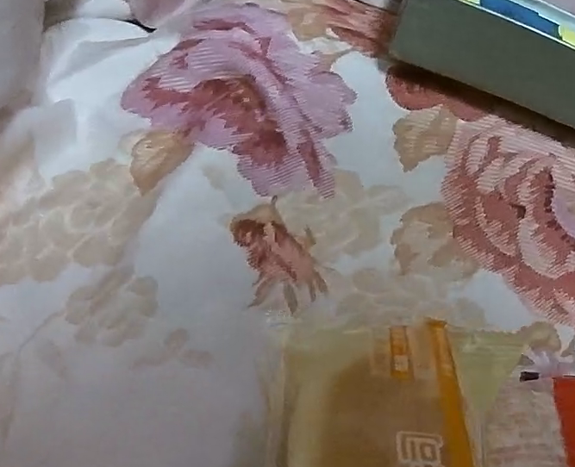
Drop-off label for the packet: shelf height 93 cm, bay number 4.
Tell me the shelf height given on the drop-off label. 93 cm
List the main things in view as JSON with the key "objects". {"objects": ["floral fabric", "yellowish see-through packet with an orange stripe", "grey-green box-like object", "red object at the right edge"]}
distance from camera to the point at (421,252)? 282 mm.
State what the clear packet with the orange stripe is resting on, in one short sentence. The packet is resting on a white fabric with a floral pattern.
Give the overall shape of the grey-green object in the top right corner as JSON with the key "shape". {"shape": "box-like with straight edges"}
